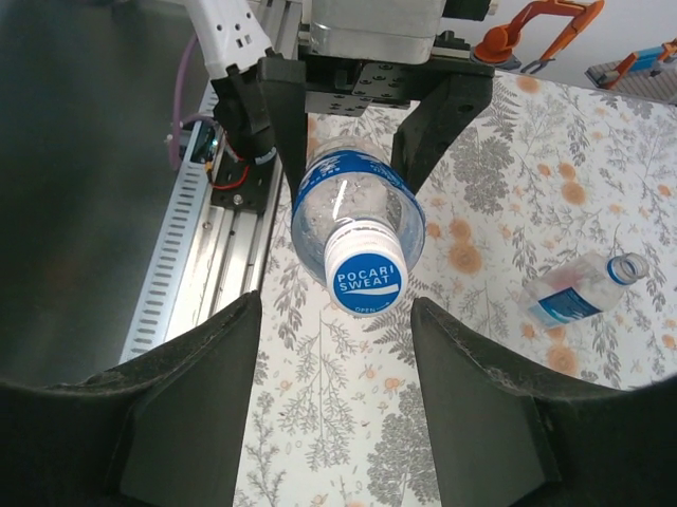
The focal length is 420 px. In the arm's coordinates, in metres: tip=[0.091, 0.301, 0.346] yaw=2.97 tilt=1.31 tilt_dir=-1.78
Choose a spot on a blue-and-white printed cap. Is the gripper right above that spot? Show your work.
Blue-and-white printed cap: at (365, 279)
Going straight down, the gripper lands at: (335, 305)
Gap right in the picture ≈ 0.009 m
Gap up in the picture ≈ 0.008 m
Picture right, in the arm's axes = (cos(yaw), sin(yaw)) = (cos(2.97), sin(2.97)) = (-0.985, 0.171)
Picture up, in the arm's axes = (-sin(yaw), cos(yaw)) = (-0.171, -0.985)
Move = gap right × picture right + gap up × picture up = 0.009 × (-0.985, 0.171) + 0.008 × (-0.171, -0.985) = (-0.010, -0.006) m
New position = tip + move = (0.091, 0.301) + (-0.010, -0.006) = (0.081, 0.295) m
Length of the move = √((-0.010)² + (-0.006)²) = 0.012 m
Lined up (within 0.02 m)? 0.012 < 0.02, so yes
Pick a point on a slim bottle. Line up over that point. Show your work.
Slim bottle: at (581, 297)
Going straight down, the gripper lands at: (335, 305)
Gap right in the picture ≈ 0.287 m
Gap up in the picture ≈ 0.095 m
Picture right, in the arm's axes = (cos(yaw), sin(yaw)) = (cos(2.97), sin(2.97)) = (-0.985, 0.171)
Picture up, in the arm's axes = (-sin(yaw), cos(yaw)) = (-0.171, -0.985)
Move = gap right × picture right + gap up × picture up = 0.287 × (-0.985, 0.171) + 0.095 × (-0.171, -0.985) = (-0.299, -0.044) m
New position = tip + move = (0.091, 0.301) + (-0.299, -0.044) = (-0.208, 0.257) m
Length of the move = √((-0.299)² + (-0.044)²) = 0.302 m
Lined up before the move (within 0.02 m)? 0.302 ≥ 0.02, so no
